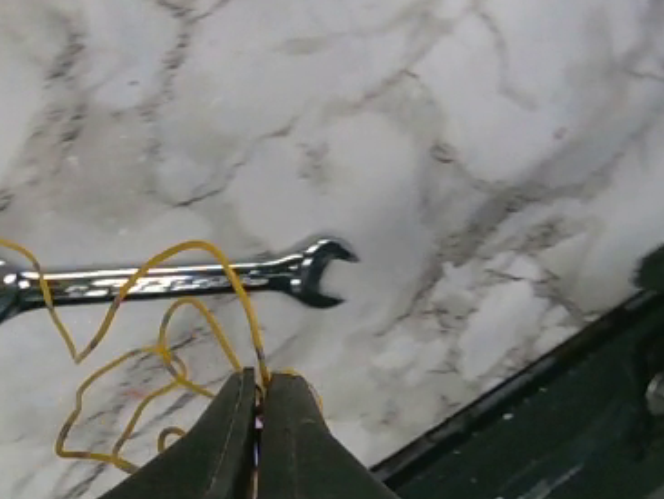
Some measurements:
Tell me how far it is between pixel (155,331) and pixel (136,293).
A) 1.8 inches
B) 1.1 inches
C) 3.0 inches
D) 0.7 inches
D
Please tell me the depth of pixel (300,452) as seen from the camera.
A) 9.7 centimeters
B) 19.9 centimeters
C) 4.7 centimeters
A
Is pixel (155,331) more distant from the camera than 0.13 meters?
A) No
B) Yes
B
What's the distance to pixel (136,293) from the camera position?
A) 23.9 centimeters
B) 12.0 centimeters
A
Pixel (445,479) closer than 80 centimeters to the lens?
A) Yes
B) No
A
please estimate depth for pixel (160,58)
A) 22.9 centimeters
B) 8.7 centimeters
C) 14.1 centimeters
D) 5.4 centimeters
A
